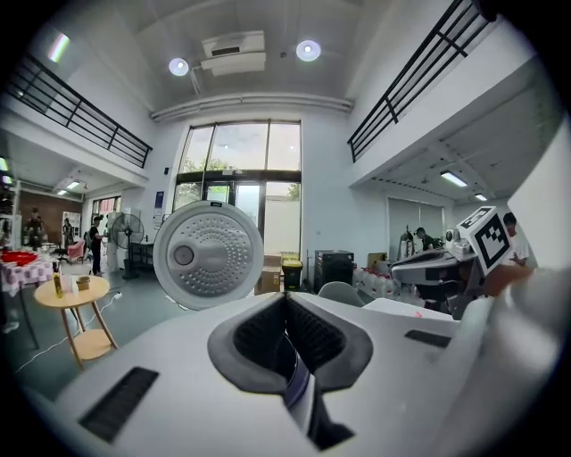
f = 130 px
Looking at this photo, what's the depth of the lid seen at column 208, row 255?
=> Approximately 0.32 m.
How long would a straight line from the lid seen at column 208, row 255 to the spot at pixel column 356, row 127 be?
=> Straight line: 4.98 m.
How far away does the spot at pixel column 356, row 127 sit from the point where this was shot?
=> That's 3.36 m.
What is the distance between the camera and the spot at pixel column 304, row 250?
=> Depth: 3.55 m.
